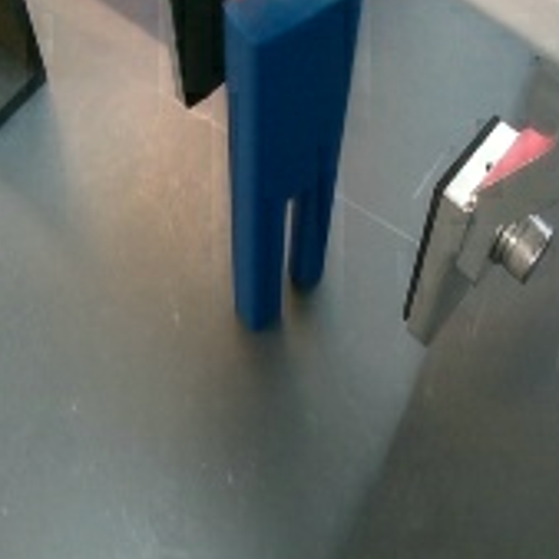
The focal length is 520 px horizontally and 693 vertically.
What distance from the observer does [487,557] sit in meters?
0.13

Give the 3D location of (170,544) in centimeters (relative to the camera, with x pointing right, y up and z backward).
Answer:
(-3.5, -6.4, -16.6)

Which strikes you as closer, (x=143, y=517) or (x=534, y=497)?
(x=534, y=497)

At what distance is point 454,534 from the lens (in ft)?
0.45

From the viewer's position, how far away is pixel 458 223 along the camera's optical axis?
0.11m

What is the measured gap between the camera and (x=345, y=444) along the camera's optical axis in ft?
0.60

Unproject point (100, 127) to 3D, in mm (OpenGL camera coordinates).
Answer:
(-85, 54, -245)

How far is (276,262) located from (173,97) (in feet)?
0.37

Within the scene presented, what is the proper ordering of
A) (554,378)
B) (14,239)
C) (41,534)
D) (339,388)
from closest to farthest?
(554,378) → (41,534) → (339,388) → (14,239)

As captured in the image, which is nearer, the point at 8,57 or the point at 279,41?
the point at 279,41

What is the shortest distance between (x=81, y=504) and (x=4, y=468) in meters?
0.03

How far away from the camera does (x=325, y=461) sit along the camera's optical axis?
180 mm

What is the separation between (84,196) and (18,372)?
2.58 inches

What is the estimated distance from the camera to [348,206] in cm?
23.1

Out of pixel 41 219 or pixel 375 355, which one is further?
pixel 41 219

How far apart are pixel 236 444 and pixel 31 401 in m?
0.07

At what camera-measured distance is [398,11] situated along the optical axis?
0.29m

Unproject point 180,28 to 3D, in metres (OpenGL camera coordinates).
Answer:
(-0.027, 0.052, -0.142)

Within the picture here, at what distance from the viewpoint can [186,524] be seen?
0.17m

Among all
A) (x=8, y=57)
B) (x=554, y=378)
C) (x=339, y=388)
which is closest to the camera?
(x=554, y=378)

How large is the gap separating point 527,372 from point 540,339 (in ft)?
0.03

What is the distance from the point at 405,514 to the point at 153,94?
0.618 feet

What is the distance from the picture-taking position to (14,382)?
0.617ft
